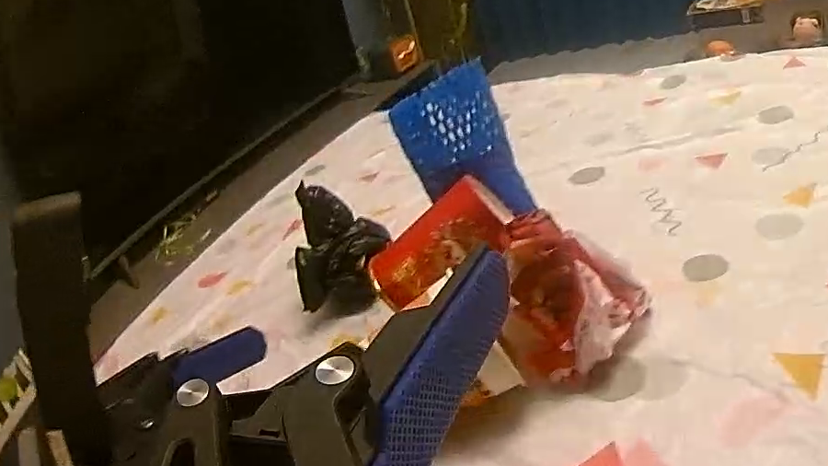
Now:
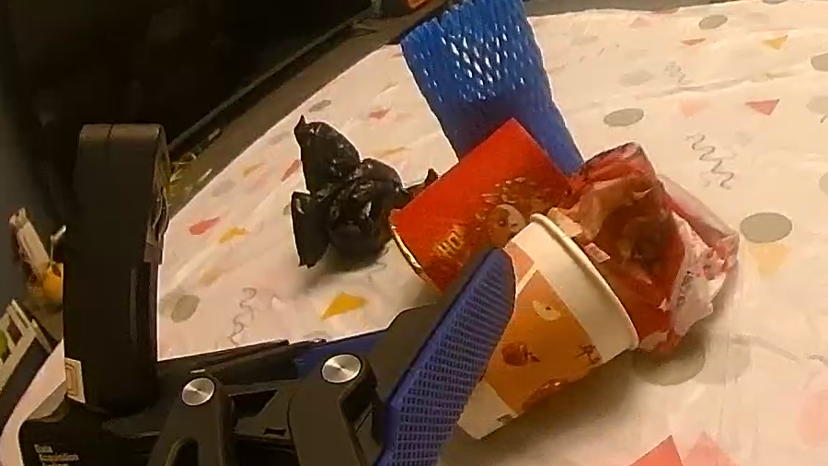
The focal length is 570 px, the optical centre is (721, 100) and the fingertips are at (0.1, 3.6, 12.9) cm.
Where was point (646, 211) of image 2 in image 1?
[556, 266]
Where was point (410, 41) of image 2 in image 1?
[395, 112]
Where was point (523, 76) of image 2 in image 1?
[489, 144]
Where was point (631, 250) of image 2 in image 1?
[544, 297]
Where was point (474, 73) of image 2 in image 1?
[449, 141]
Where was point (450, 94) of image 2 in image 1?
[429, 159]
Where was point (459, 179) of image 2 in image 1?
[420, 226]
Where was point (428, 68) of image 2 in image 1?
[410, 136]
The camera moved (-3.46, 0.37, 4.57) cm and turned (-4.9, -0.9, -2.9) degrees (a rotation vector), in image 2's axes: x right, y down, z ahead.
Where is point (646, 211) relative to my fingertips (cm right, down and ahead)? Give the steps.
Same point in image 1: (556, 266)
Lens distortion: too large to triangulate
Estimated depth ≈ 22.1 cm
Right of the camera = (x − centre x) × depth ÷ focal length = (646 − 721) × 22.1 ÷ 570 = -2.9 cm
Down from the camera = (y − centre y) × depth ÷ focal length = (211 − 100) × 22.1 ÷ 570 = 4.3 cm
From the fingertips = (right, down, depth) − fingertips = (-2.9, 4.3, 22.1) − (0.1, 3.6, 12.9) = (-3.0, 0.7, 9.2) cm
Between the fingers? no
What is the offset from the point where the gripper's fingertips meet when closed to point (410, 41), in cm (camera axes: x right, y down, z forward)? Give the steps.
Same point in image 1: (395, 112)
Lens distortion: too large to triangulate
Estimated depth ≈ 28.7 cm
Right of the camera ≈ -17.6 cm
Down from the camera ≈ -3.3 cm
From the fingertips = (right, down, depth) − fingertips = (-17.6, -3.3, 28.7) − (0.1, 3.6, 12.9) = (-17.7, -6.9, 15.8) cm
Between the fingers? no
